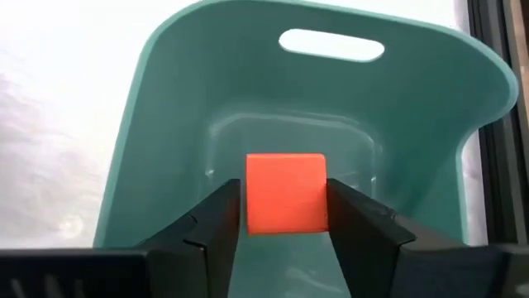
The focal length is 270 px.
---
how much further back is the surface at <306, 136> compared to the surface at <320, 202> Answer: 7.0 cm
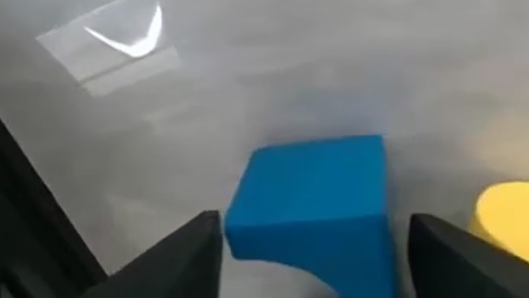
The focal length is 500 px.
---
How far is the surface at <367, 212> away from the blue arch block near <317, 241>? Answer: 1.1 cm
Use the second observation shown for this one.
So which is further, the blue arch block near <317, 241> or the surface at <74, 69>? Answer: the surface at <74, 69>
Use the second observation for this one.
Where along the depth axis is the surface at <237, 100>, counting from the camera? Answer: 12.7 cm
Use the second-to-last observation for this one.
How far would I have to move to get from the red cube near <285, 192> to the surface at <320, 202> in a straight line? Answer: 1.4 cm
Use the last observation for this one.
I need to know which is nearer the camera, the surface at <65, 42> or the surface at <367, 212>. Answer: the surface at <367, 212>
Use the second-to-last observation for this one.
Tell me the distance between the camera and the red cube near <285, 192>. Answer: 9.9 cm
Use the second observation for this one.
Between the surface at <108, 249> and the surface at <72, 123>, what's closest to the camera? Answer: the surface at <72, 123>
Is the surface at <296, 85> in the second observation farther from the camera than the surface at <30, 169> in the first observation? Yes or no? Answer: no
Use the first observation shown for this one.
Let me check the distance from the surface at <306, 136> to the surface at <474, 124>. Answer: 8.4 cm
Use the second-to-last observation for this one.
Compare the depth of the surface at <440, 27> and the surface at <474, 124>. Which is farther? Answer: the surface at <474, 124>
